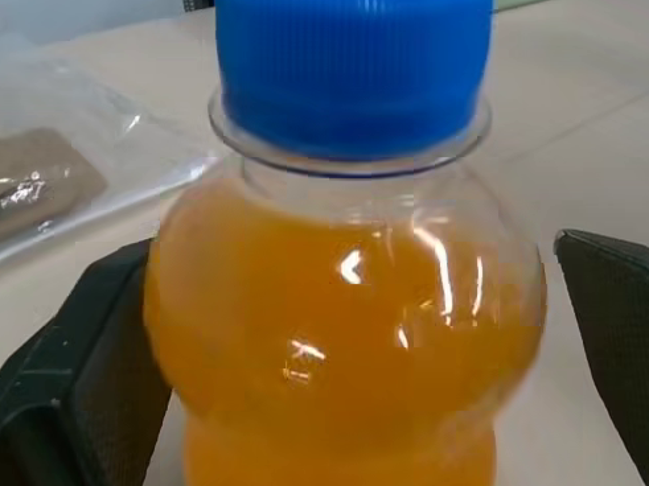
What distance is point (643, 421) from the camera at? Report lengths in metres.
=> Its depth is about 0.073 m.
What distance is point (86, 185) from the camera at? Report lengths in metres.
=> Its depth is about 0.249 m.
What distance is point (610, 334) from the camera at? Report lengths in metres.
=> Its depth is about 0.081 m.
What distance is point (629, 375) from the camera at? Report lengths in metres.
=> Its depth is about 0.076 m.
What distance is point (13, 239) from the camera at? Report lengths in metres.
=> Its depth is about 0.221 m.
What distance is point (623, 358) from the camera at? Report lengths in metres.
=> Its depth is about 0.077 m.
